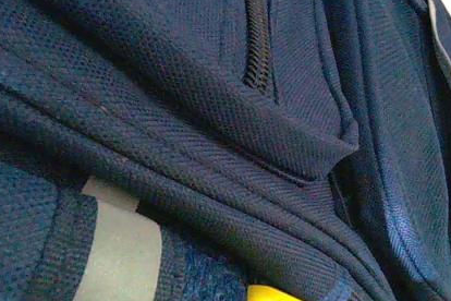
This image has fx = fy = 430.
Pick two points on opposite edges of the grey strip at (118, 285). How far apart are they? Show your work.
Actual span ≈ 1.1 cm
Endpoints: (84, 274), (153, 297)
Apparent span = √((153 − 84)² + (297 − 274)²) = 73 px
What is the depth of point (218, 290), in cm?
6.9
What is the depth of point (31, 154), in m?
0.063
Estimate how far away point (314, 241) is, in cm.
9.0
